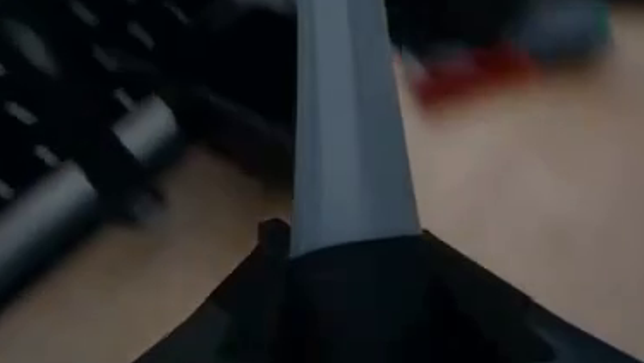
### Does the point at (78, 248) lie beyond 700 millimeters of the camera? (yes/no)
No.

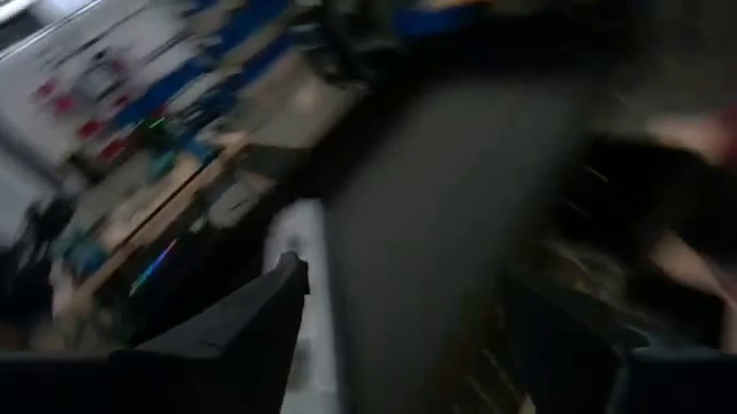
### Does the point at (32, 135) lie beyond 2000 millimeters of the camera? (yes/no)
Yes.

